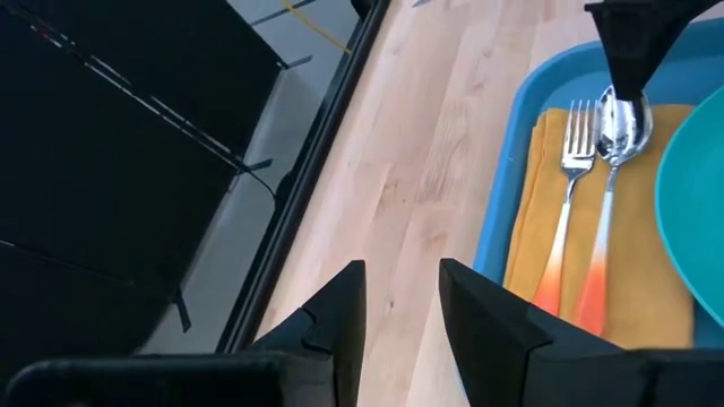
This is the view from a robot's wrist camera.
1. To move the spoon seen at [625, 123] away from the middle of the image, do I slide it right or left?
Right.
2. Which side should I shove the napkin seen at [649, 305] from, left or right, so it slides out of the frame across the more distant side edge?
Right.
